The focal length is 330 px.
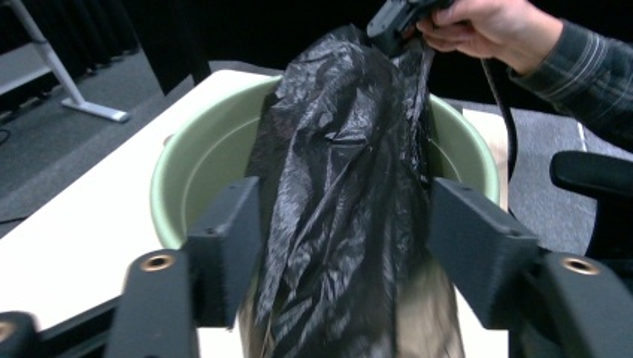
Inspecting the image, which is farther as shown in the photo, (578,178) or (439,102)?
(578,178)

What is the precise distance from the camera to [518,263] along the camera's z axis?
0.069 metres

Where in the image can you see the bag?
[344, 134]

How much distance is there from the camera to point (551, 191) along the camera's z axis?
1.235m

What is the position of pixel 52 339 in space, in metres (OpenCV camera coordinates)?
(-0.046, 0.028, 0.056)

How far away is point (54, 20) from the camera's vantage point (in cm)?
191.7

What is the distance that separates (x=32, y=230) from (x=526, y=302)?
55.9cm

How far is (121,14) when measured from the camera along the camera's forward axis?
2.260m

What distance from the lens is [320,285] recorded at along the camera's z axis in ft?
0.448

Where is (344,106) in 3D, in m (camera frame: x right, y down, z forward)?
(0.017, -0.046, 0.203)

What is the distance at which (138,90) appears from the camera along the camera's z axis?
204.3 cm

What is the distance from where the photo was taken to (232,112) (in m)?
0.269

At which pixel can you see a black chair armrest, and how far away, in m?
(593,175), 0.462 m

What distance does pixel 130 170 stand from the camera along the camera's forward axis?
50.3cm

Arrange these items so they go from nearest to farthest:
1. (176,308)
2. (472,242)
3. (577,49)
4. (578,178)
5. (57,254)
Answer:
(176,308)
(472,242)
(577,49)
(57,254)
(578,178)

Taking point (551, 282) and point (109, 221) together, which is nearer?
point (551, 282)

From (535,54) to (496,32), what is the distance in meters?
0.061

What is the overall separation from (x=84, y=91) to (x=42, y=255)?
2127 millimetres

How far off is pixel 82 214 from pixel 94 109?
5.725 feet
